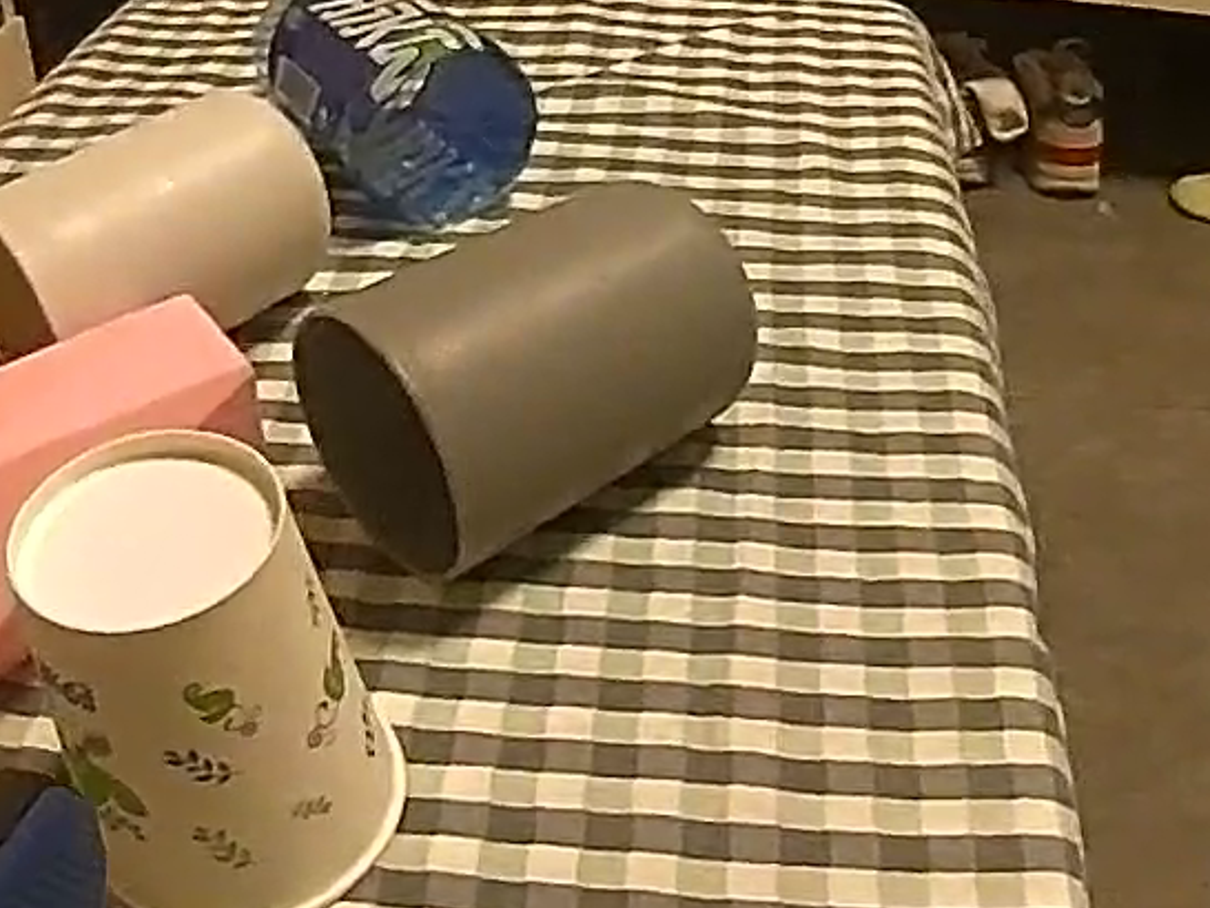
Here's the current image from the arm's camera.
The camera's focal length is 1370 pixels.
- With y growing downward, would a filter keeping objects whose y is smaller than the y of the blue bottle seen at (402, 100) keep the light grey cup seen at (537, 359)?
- no
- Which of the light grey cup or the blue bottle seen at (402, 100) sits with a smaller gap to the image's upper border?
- the blue bottle
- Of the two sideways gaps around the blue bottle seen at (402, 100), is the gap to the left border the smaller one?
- yes
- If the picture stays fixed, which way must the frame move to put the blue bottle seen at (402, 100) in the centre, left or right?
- left
